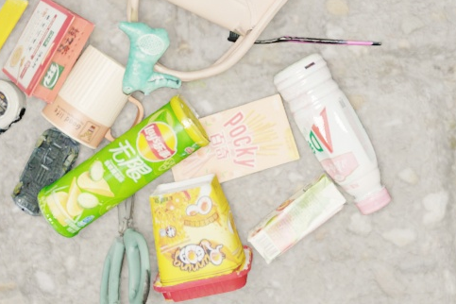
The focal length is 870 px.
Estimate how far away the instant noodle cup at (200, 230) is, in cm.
102.5
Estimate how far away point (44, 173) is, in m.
1.095
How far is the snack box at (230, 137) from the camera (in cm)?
107.6
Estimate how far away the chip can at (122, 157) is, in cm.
105.0
